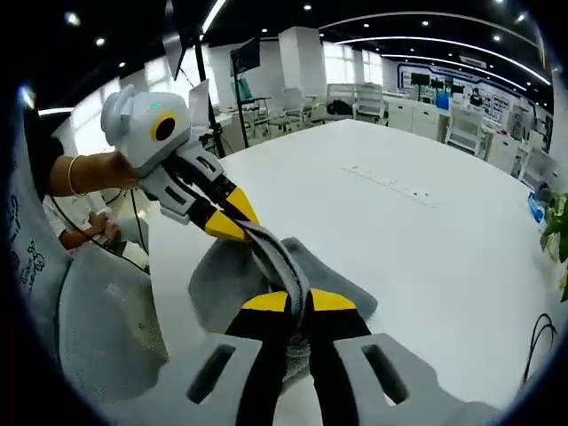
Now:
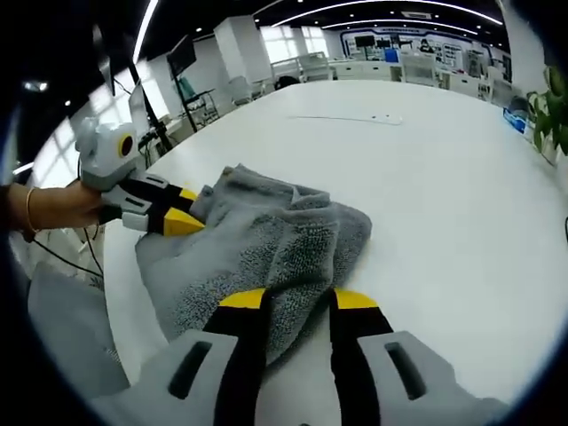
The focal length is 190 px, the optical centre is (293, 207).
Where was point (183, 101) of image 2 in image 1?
[238, 100]
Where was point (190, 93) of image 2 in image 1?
[247, 95]
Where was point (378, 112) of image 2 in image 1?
[419, 187]
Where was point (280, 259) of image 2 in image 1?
hidden
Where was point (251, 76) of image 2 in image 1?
[306, 90]
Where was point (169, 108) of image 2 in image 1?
[221, 100]
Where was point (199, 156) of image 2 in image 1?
[258, 182]
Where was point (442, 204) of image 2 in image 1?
[437, 290]
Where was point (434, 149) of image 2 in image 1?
[450, 240]
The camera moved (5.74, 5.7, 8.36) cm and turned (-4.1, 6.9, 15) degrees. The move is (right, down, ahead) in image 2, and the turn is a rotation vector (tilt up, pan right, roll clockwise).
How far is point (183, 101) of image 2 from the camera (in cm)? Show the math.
Same point in image 1: (238, 100)
Lens distortion: too large to triangulate
Depth by eye ≈ 142.9 cm
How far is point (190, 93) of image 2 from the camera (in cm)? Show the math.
Same point in image 1: (247, 95)
Lens distortion: too large to triangulate
Depth by eye ≈ 139.5 cm
